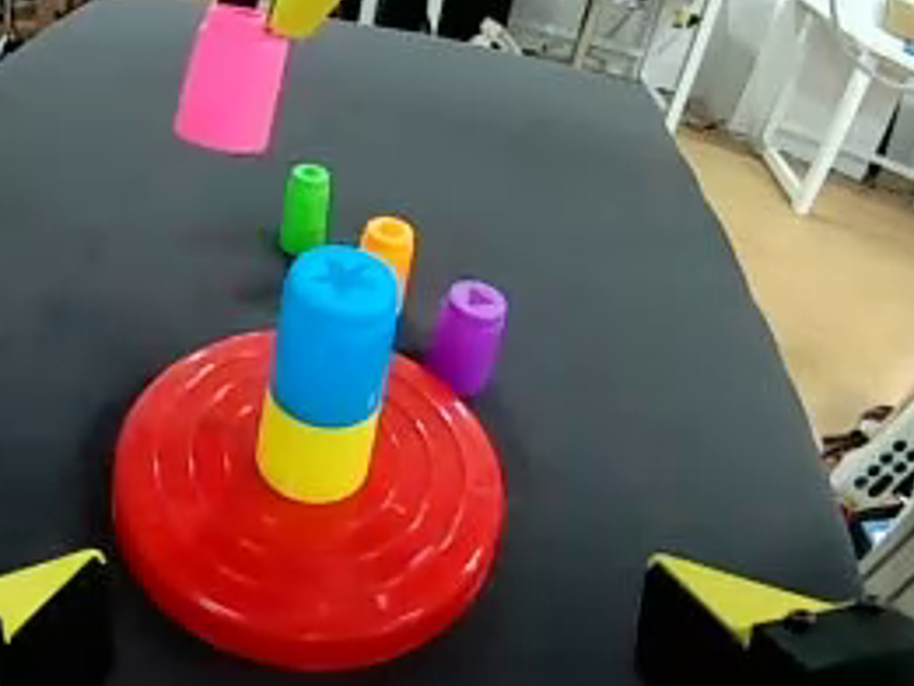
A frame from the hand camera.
Q: Dragging both straight at the camera, does the yellow cylinder at (313, 463) reach it before the green cylinder at (306, 218)?
A: yes
Q: Assuming identical actual sizes, which would cover fewer pixels: the pink cylinder at (236, 71) or the green cylinder at (306, 218)?
A: the green cylinder
Q: First claim: the purple cylinder at (467, 334) is not nearer the camera than the blue cylinder at (344, 299). Second claim: the blue cylinder at (344, 299) is not nearer the camera than the purple cylinder at (467, 334). Which is mistaken, the first claim or the second claim?
A: the second claim
Q: If someone pokes the left side of the purple cylinder at (467, 334) from the camera's perspective, does it slide farther or closer with respect to the pink cylinder at (236, 71)?
A: farther
Q: Which way would a fan aimed from the yellow cylinder at (313, 463) at the purple cylinder at (467, 334) push the air, right or left as seen by the camera?
A: right
Q: Suppose the image is mirrored top-to-bottom; is the pink cylinder at (236, 71) then positioned higher in it than the purple cylinder at (467, 334)?
A: no
